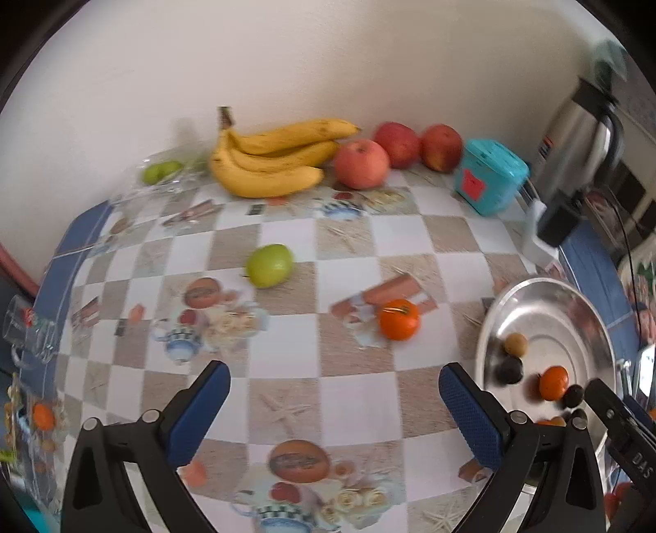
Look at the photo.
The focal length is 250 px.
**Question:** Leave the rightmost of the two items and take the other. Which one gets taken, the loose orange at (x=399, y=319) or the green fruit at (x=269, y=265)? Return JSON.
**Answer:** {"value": "the green fruit"}

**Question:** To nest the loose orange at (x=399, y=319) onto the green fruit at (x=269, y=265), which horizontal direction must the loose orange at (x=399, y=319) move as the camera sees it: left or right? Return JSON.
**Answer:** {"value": "left"}

